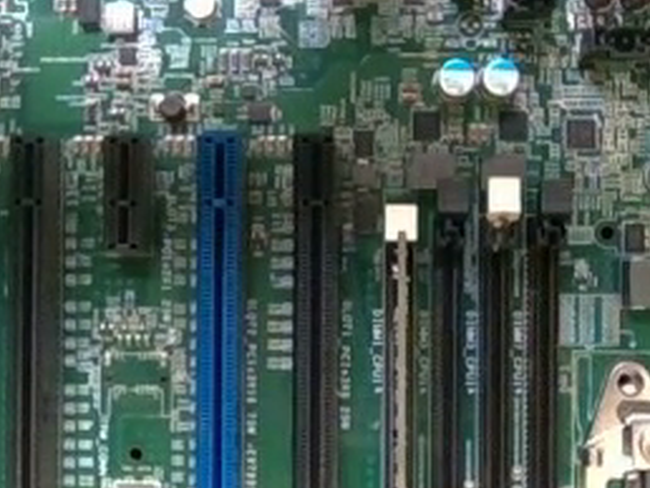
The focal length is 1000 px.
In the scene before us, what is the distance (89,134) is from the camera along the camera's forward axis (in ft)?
0.725

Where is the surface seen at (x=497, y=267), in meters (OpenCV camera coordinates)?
(0.037, 0.005, 0.212)

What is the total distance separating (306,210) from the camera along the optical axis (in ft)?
0.684

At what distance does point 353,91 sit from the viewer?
219 millimetres

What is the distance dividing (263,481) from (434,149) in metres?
0.082

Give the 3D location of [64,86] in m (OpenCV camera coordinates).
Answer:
(-0.058, -0.035, 0.221)

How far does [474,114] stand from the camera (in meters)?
0.217

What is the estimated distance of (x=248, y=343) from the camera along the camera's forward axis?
21.8 cm

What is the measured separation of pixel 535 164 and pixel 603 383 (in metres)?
0.050

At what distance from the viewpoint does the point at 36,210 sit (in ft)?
0.694

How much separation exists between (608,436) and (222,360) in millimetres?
84

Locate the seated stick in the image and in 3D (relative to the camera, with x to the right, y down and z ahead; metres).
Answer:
[396,383], at (0.016, 0.030, 0.215)

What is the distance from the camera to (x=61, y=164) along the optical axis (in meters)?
0.221

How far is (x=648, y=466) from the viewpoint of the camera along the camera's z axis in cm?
20.9

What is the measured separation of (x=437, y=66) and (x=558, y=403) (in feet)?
0.256
